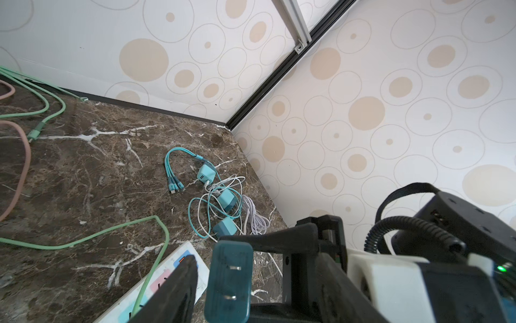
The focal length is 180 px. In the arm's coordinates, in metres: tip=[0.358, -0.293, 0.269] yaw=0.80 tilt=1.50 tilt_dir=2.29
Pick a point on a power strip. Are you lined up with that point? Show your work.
Power strip: pixel (165, 268)
Spot straight below the gripper: (219, 284)
Gap right in the image ≈ 0.032 m (measured parallel to the ground, though from here the point appears left of the landing spot)
Gap up in the image ≈ 0.094 m
Image right, in the arm's axes = (cos(yaw), sin(yaw)) = (cos(0.80), sin(0.80)) = (0.697, 0.717)
Image up, in the arm's axes = (-sin(yaw), cos(yaw)) = (-0.717, 0.697)
Move = gap right × image right + gap up × image up = 0.032 × (0.697, 0.717) + 0.094 × (-0.717, 0.697) = (-0.045, 0.088) m
Target = tip + move = (0.358, -0.293) + (-0.045, 0.088) = (0.313, -0.205) m
Length of the move = √((-0.045)² + 0.088²) = 0.099 m
Lined up (within 0.02 m)? 0.099 ≥ 0.02, so no
